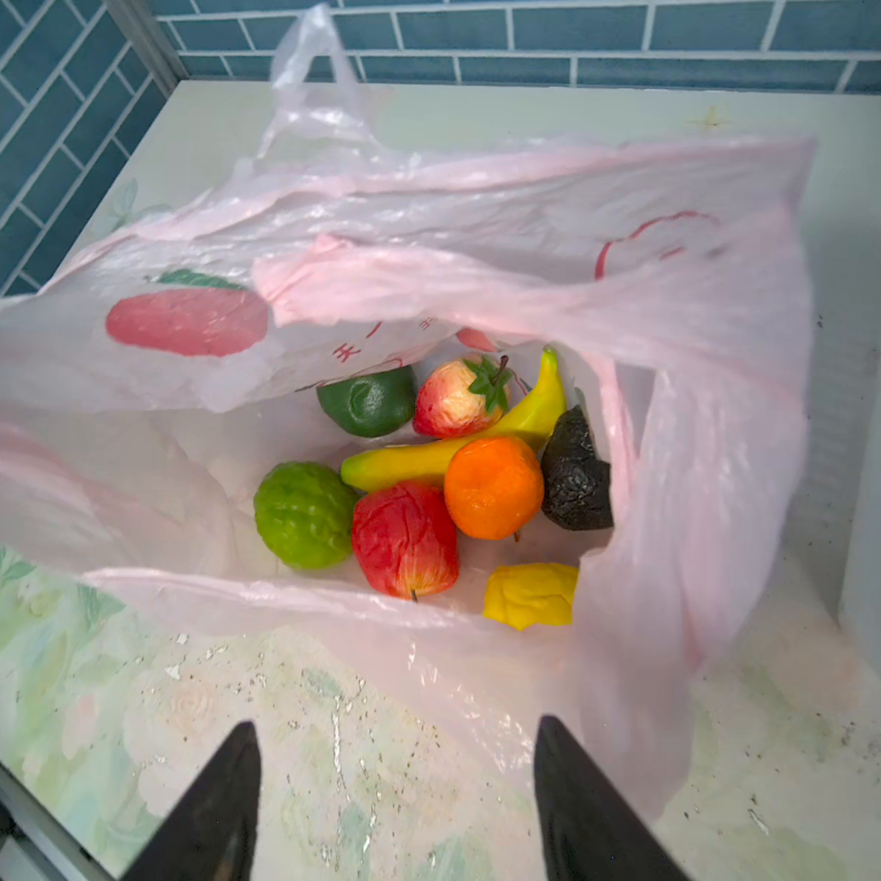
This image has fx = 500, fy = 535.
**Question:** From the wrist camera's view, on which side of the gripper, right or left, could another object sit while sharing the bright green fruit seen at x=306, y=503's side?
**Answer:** left

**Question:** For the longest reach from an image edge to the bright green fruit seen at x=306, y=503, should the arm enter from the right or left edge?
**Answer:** right

